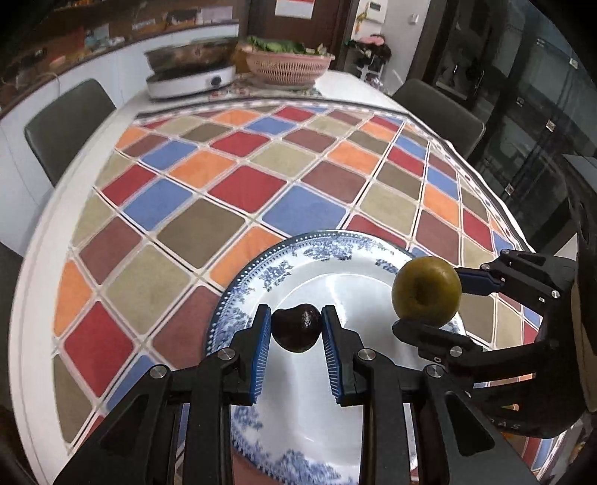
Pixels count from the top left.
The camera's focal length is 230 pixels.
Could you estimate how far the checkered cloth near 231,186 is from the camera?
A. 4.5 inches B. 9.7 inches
B
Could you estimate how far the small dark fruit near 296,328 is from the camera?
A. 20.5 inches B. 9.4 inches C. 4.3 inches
C
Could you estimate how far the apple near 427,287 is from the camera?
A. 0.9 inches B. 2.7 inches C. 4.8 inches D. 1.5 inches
C
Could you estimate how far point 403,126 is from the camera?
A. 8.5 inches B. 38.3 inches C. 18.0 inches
C
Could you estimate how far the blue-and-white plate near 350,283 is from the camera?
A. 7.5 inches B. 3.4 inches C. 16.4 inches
A
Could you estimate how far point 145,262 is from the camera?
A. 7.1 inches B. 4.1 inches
A
